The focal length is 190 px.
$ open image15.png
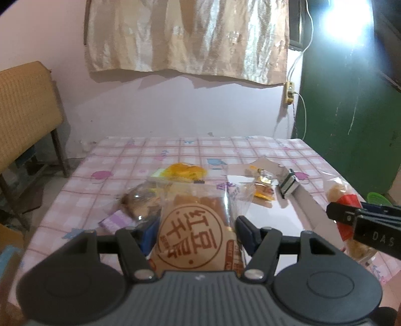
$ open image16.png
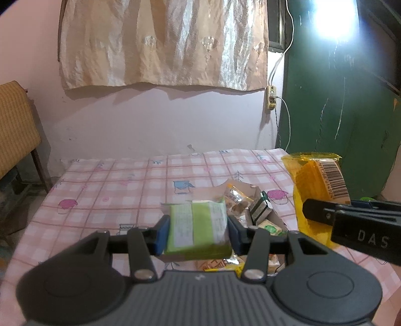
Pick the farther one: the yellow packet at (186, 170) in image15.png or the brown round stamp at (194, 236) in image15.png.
the yellow packet

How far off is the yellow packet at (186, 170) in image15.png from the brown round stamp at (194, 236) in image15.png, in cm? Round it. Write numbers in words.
thirty-three centimetres

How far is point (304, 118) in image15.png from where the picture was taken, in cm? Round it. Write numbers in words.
one hundred six centimetres

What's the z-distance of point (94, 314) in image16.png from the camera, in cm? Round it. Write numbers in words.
four centimetres

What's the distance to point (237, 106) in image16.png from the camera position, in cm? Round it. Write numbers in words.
one hundred nine centimetres

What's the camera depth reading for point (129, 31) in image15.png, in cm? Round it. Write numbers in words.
seventy-two centimetres

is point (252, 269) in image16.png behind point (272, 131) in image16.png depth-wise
nope

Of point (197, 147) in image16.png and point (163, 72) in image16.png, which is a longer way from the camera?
point (197, 147) in image16.png

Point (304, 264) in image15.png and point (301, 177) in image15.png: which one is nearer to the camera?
point (304, 264) in image15.png

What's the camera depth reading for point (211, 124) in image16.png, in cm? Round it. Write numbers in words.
one hundred eleven centimetres

